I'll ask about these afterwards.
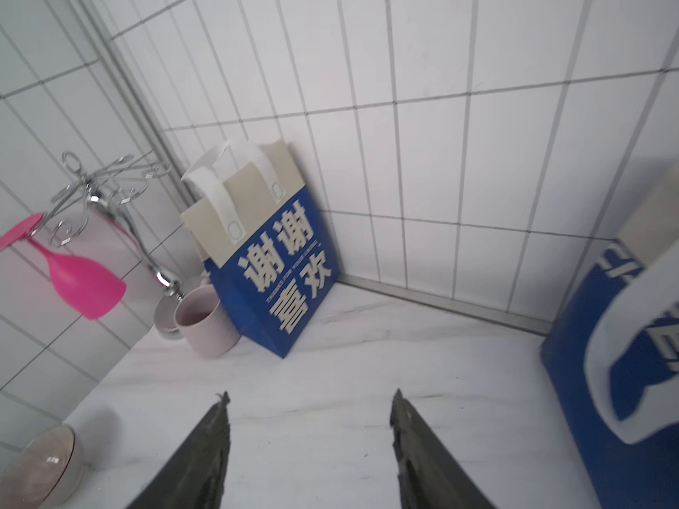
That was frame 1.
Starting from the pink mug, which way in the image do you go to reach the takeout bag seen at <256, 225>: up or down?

up

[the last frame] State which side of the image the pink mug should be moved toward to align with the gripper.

right

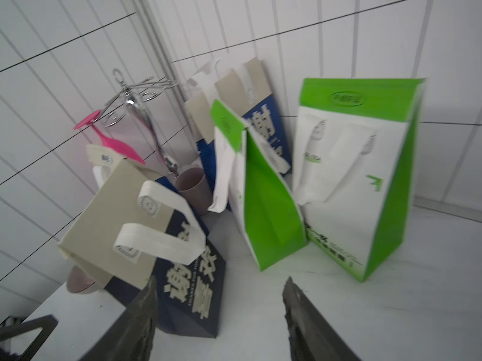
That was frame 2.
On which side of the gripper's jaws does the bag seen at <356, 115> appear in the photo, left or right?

right

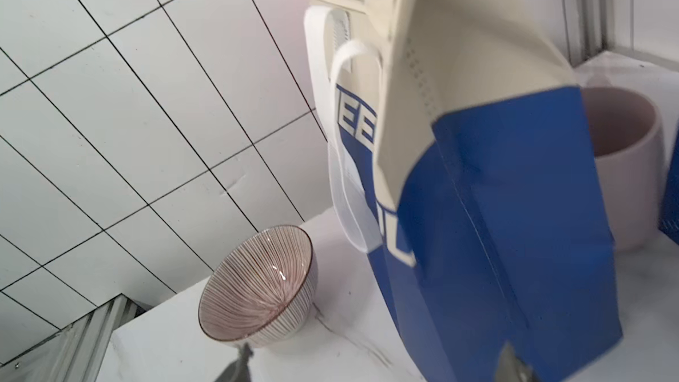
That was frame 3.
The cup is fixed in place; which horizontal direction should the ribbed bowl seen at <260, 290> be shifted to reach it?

right

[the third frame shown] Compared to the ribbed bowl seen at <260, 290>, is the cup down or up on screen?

up

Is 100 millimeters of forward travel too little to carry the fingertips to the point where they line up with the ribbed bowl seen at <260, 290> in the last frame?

Yep

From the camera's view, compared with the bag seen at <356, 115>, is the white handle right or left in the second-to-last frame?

left

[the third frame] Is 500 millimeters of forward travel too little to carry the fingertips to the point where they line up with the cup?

Nope

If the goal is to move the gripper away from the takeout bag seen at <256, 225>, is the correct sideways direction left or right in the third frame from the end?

right

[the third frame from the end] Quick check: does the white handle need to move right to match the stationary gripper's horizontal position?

Yep

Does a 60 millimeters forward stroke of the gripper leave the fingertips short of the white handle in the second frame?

Yep

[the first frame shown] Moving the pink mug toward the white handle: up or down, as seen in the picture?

up

